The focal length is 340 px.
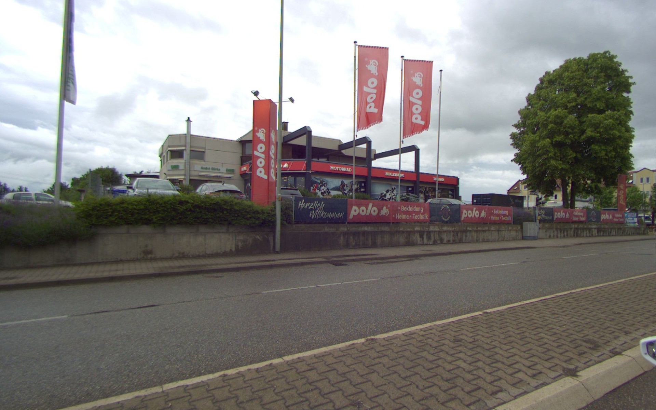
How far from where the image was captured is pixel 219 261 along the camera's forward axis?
11.4 meters

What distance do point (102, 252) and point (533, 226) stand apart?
75.7 feet

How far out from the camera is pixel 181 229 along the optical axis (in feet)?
35.9

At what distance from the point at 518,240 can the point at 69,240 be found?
20.5 metres

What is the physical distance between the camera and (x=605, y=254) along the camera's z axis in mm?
12759

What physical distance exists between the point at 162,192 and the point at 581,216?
96.0 feet

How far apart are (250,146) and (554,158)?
32.5 metres

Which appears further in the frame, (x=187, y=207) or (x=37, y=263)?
(x=187, y=207)

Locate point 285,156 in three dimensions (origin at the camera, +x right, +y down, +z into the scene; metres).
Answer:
(-5.00, -5.41, 36.99)

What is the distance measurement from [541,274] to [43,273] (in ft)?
38.9

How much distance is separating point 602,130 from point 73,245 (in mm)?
40196

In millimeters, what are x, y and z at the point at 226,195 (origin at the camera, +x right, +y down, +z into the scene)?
(-3565, -400, 11487)

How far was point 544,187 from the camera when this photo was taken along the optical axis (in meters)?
39.9

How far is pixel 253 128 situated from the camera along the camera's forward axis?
13.3 metres

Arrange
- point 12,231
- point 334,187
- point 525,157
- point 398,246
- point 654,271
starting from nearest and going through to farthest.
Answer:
1. point 654,271
2. point 12,231
3. point 398,246
4. point 334,187
5. point 525,157

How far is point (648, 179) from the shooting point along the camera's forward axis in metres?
79.6

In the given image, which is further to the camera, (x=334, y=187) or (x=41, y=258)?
(x=334, y=187)

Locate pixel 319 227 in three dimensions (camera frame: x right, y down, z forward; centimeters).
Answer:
(-42, 79, 1373)

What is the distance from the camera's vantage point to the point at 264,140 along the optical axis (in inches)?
520

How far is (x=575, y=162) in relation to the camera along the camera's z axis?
3387 cm

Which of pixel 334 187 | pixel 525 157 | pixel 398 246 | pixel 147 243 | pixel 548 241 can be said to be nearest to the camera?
pixel 147 243

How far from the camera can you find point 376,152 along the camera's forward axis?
149 feet

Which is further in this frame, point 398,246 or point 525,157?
point 525,157
